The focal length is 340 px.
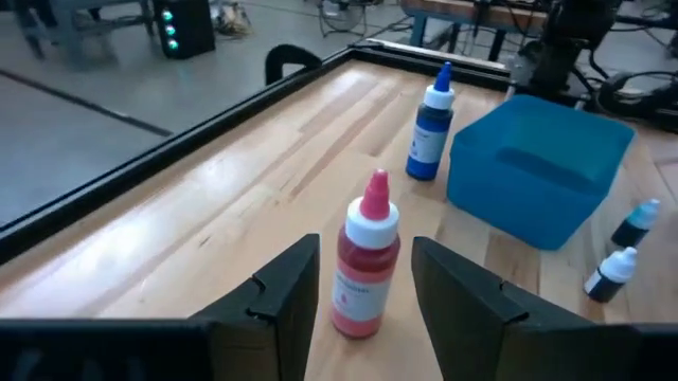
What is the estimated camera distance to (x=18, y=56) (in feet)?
9.538

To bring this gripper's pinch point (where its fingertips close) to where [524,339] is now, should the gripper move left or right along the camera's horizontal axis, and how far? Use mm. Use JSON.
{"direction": "right", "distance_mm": 20}

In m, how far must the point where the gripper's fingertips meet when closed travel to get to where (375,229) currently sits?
0.059

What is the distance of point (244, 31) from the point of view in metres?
3.906

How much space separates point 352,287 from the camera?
0.629ft

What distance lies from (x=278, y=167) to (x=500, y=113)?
260 millimetres

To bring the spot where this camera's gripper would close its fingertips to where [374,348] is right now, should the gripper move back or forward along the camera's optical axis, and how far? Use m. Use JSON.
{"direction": "forward", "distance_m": 0.106}

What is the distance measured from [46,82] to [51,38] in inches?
25.85

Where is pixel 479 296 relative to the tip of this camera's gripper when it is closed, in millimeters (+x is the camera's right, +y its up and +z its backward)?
(17, -2, 41)

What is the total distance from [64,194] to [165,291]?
0.469 feet

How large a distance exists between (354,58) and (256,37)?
3628 mm

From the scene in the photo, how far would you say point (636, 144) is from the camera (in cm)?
47.7

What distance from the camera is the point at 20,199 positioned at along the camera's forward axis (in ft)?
4.932

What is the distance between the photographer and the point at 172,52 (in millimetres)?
3151

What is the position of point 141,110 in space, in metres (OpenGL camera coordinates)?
(-1.319, 0.547, -2.245)

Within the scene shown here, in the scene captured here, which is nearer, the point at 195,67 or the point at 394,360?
the point at 394,360

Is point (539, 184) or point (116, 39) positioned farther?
point (116, 39)

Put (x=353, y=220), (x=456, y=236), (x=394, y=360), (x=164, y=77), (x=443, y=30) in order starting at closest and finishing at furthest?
(x=353, y=220), (x=394, y=360), (x=456, y=236), (x=443, y=30), (x=164, y=77)

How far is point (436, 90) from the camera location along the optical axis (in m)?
0.322

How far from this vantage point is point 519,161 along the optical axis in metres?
0.419

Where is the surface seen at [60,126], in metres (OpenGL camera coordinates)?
(-1.688, 0.403, -2.041)

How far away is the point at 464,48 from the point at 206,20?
2383 millimetres

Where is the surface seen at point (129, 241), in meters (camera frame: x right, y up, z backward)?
(-0.169, -0.039, -0.272)

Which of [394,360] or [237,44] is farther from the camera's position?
[237,44]

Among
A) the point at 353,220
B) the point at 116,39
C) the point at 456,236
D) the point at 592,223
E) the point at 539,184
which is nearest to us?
the point at 353,220

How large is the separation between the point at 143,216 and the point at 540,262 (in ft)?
1.117

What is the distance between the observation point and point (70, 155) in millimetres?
1804
